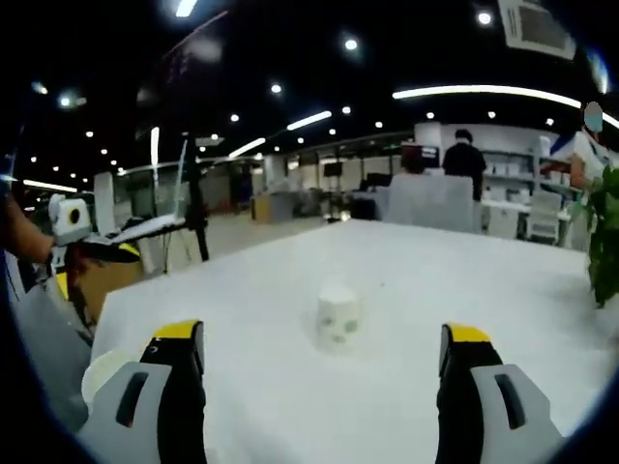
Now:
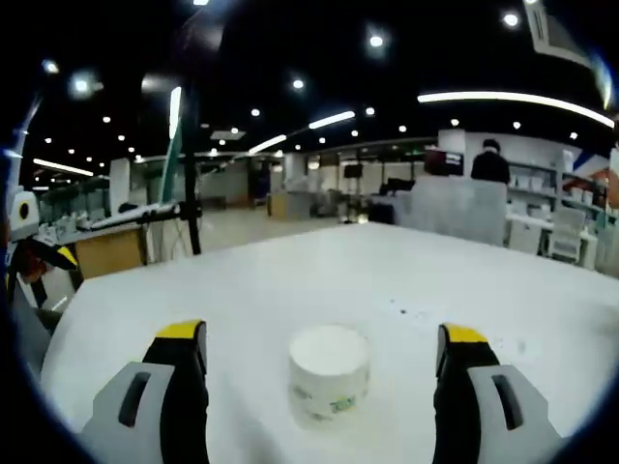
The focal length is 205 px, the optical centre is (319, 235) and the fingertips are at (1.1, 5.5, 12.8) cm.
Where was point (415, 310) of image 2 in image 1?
[401, 301]
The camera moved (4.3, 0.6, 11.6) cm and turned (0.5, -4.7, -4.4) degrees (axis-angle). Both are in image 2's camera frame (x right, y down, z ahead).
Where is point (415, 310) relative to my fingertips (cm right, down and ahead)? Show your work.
Match in image 1: (401, 301)
Lens distortion: too large to triangulate
Estimated depth ≈ 27.4 cm
Right of the camera ≈ 14.7 cm
Down from the camera ≈ 11.6 cm
From the fingertips = (right, down, depth) - fingertips = (14.7, 11.6, 27.4) - (1.1, 5.5, 12.8) = (13.6, 6.1, 14.6) cm
Between the fingers? no
